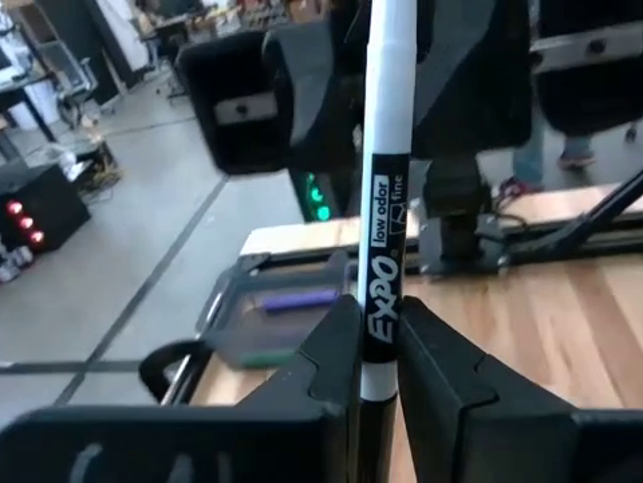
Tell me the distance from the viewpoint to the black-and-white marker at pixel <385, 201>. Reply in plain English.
0.09 m or so.
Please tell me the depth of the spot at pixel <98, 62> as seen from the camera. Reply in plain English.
5.25 m or so.
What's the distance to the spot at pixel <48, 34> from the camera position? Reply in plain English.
4.66 m.
